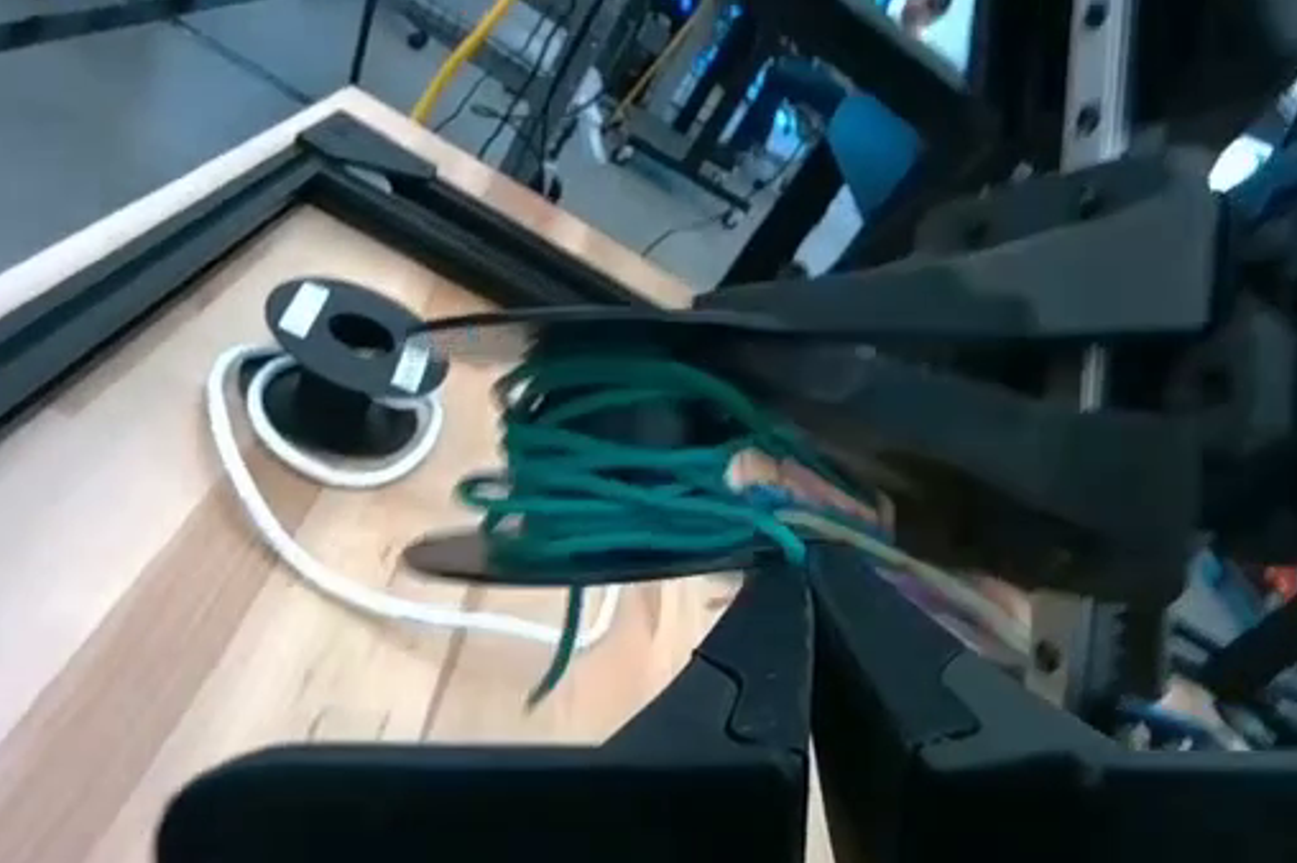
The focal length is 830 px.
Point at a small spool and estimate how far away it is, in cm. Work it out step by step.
Pixel: (368, 366)
Endpoints: (295, 367), (446, 371)
Size in the image = √((446 - 295)² + (371 - 367)²) = 151 px
Actual size ≈ 5.5 cm
Depth = focal length × actual size / size in the image = 830 × 5.5 / 151 = 30.2 cm
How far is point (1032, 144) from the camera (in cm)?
17.5
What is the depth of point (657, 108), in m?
3.584
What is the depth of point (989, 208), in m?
0.161
